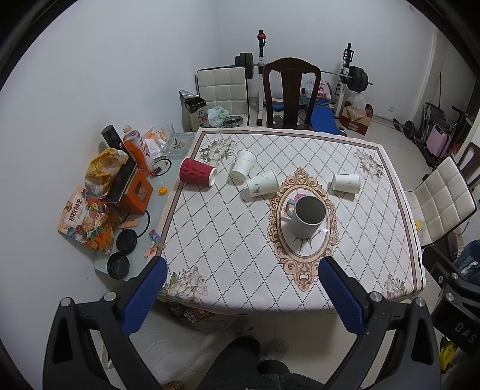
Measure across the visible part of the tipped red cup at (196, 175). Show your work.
Real size ≈ 7.6 cm
Endpoints: (194, 184), (201, 162)
Apparent size = √((201 − 194)² + (184 − 162)²) = 23 px
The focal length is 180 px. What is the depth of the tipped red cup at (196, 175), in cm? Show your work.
Depth = focal length × real size ÷ apparent size = 180 × 7.6 ÷ 23 = 59.5 cm
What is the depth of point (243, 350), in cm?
61.0
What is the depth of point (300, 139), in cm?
72.5
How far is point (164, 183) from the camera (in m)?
0.65
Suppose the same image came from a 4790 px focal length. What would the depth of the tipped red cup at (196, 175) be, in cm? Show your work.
Depth = focal length × real size ÷ apparent size = 4790 × 7.6 ÷ 23 = 1582.8 cm
